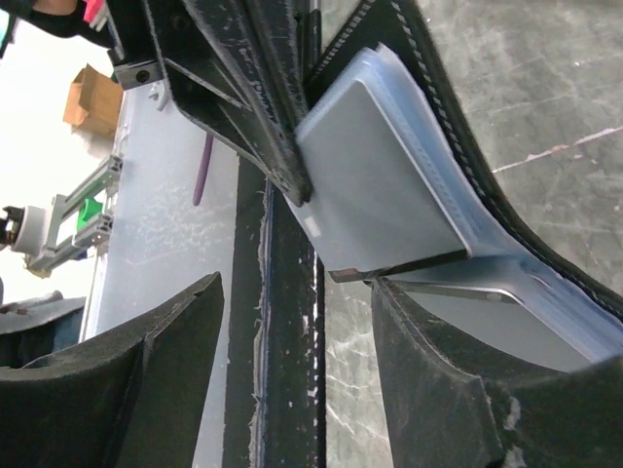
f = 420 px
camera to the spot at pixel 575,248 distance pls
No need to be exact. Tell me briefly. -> Looks like 0.22 m.
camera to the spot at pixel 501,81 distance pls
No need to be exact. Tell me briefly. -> Looks like 0.28 m.
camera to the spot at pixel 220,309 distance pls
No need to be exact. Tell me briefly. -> Looks like 0.14 m.
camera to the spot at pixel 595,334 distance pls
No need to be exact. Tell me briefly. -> Looks like 0.11 m.
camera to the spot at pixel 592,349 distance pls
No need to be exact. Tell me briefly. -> Looks like 0.11 m.
